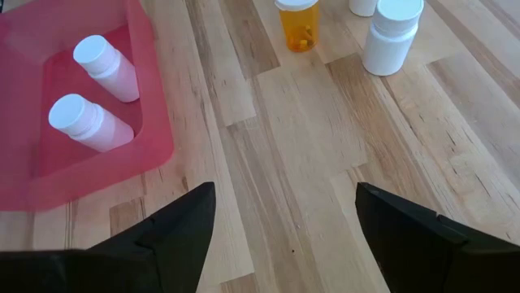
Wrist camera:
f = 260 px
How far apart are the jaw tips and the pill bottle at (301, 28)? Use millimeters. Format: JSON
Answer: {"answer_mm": 214}
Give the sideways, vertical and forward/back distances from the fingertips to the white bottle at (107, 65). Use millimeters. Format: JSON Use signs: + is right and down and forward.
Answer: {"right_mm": -172, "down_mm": -40, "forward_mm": 184}
